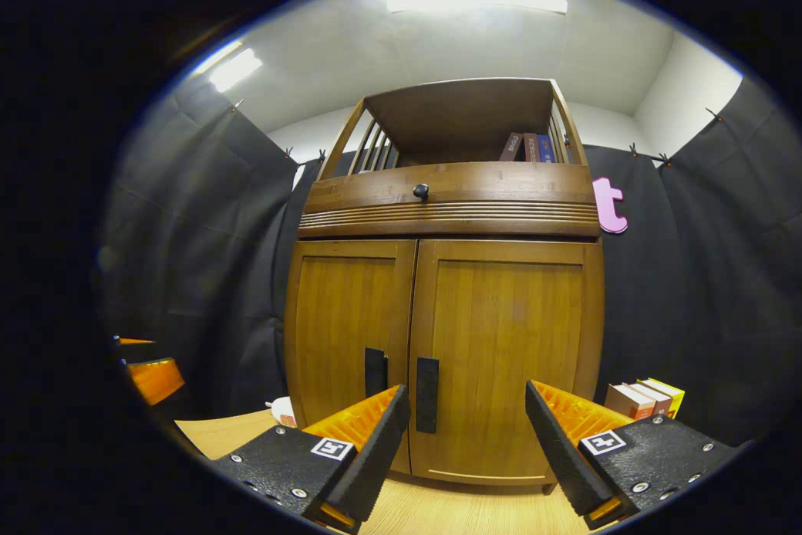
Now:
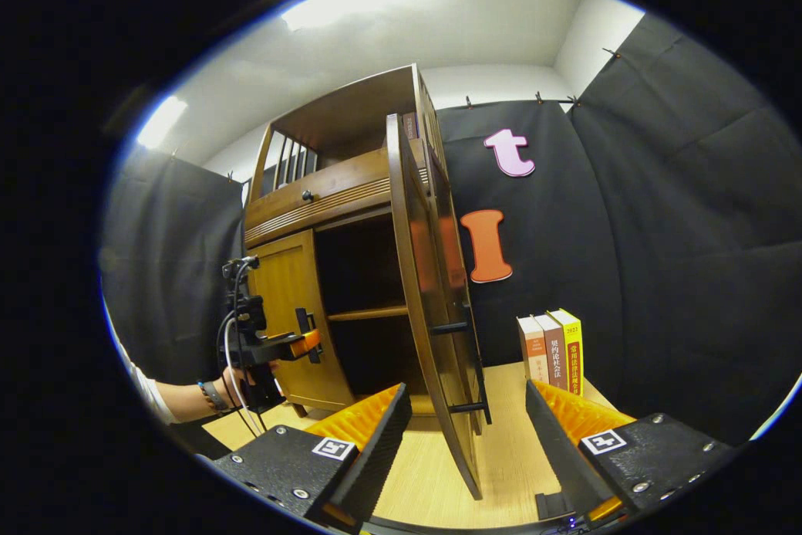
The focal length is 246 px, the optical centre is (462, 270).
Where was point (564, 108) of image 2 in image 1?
[655, 166]
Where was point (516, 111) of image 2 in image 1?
[612, 160]
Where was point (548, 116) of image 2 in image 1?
[642, 171]
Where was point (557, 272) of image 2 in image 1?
[630, 338]
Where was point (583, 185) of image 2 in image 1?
[668, 251]
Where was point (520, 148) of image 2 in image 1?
[616, 202]
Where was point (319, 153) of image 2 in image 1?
[403, 152]
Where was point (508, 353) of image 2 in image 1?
hidden
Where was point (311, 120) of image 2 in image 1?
[411, 110]
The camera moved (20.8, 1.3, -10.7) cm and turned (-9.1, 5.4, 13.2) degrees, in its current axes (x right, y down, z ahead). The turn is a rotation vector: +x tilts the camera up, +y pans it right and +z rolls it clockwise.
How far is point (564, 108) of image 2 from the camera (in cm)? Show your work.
Same point in image 1: (655, 166)
Lens distortion: too large to triangulate
Depth ≈ 93.9 cm
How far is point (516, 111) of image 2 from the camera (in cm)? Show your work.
Same point in image 1: (612, 160)
Lens distortion: too large to triangulate
Depth ≈ 93.9 cm
